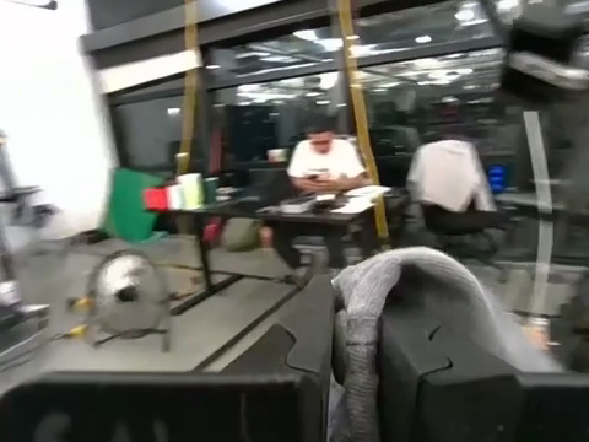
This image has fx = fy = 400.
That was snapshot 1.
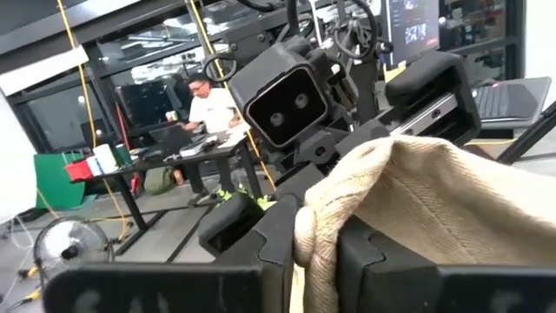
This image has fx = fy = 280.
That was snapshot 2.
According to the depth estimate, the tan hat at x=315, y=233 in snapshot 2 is 8 cm from the camera.
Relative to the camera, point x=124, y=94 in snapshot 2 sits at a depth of 360 cm.
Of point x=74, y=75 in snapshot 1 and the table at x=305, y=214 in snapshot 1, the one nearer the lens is the table at x=305, y=214 in snapshot 1.
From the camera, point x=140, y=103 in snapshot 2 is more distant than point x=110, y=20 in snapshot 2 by 54 cm.
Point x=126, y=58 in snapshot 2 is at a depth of 347 cm.
